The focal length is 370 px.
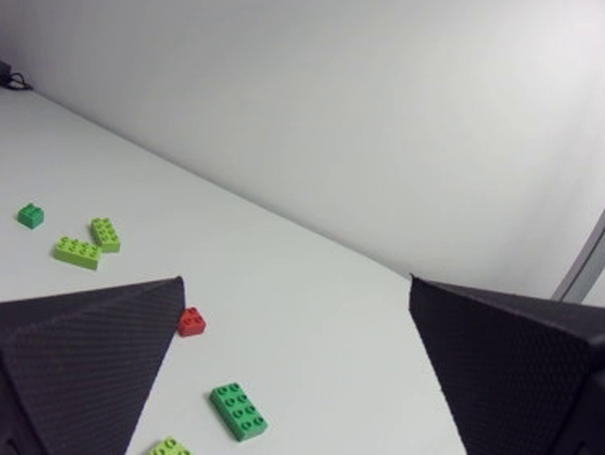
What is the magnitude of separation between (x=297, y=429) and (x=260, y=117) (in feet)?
2.182

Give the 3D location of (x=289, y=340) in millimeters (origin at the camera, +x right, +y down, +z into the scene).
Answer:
(-18, 161, 511)

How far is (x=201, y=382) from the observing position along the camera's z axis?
380 mm

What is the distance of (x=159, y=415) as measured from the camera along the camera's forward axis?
12.51 inches

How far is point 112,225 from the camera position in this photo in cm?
55.3

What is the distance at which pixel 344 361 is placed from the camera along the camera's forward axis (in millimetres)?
515

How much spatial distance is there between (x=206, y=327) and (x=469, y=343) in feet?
1.400

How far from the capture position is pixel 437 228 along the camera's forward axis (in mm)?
852

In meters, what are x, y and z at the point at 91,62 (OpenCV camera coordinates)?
(-0.594, -0.446, 0.835)

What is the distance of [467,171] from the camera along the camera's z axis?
78.9cm

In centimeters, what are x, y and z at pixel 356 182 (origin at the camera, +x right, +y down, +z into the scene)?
(12.4, -10.2, 84.4)

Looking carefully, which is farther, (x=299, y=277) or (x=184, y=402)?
(x=299, y=277)

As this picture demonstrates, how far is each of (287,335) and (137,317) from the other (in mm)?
458

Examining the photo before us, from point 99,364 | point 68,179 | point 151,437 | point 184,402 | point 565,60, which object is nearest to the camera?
point 99,364

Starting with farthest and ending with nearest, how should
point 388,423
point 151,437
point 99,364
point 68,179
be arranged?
1. point 68,179
2. point 388,423
3. point 151,437
4. point 99,364

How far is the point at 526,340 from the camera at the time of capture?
6.1 cm

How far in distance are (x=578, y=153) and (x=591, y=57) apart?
246mm

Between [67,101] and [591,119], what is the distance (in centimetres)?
144.2

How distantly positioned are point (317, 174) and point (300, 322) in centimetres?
40.0

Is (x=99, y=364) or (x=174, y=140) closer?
(x=99, y=364)

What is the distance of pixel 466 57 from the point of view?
2.280 feet

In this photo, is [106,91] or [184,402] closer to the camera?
[184,402]

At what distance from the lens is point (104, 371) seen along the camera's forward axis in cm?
6.8
